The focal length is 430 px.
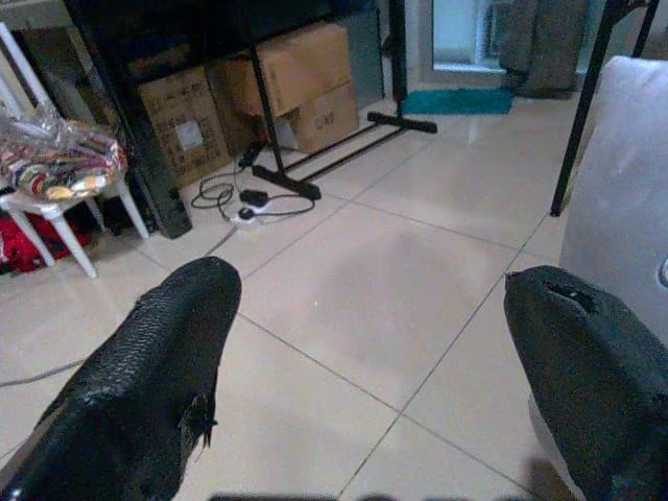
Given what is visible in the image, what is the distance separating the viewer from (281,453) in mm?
740

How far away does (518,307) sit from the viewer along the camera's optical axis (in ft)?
0.314

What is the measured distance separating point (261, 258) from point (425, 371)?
1.836 ft

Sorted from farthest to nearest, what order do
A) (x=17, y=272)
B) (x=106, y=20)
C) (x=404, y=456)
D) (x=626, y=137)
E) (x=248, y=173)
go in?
1. (x=248, y=173)
2. (x=17, y=272)
3. (x=106, y=20)
4. (x=404, y=456)
5. (x=626, y=137)

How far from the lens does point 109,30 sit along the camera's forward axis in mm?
1028

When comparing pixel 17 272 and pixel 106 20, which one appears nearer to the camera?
pixel 106 20

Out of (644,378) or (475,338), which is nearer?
(644,378)

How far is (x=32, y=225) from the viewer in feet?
4.031

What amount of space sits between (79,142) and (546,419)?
1.260 meters

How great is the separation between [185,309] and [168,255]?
1272 millimetres

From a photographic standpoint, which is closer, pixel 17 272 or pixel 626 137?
pixel 626 137

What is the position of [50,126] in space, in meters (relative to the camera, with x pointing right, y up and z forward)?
(-0.698, 0.293, 1.015)

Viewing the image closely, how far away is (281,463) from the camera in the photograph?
0.725m

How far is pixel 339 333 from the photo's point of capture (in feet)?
3.042

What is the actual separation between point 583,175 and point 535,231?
816 millimetres

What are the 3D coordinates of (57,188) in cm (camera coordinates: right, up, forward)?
(-72.0, 15.4, 107.4)

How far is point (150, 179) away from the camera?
1222 millimetres

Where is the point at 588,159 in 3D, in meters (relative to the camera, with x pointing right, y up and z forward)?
(0.203, 0.074, 0.353)

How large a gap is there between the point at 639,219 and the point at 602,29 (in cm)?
75.5

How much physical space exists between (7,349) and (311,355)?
757mm

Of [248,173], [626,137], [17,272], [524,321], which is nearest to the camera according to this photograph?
[524,321]

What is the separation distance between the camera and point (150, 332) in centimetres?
6.6

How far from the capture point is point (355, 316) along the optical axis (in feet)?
3.145
